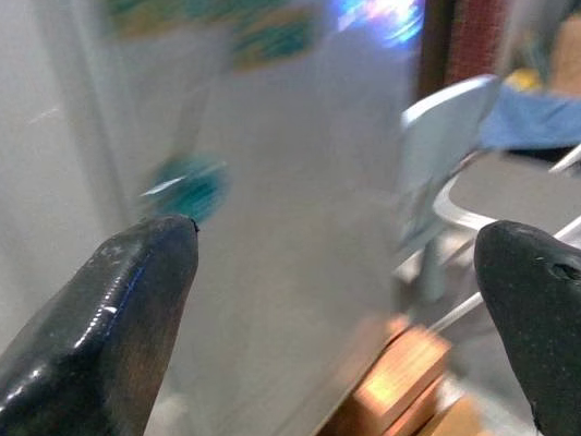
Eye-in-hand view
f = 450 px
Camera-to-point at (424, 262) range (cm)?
Estimated at 112.6 cm.
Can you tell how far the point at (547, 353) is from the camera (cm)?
Roughly 7.3 cm.
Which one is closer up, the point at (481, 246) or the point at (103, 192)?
The point at (481, 246), it seems.
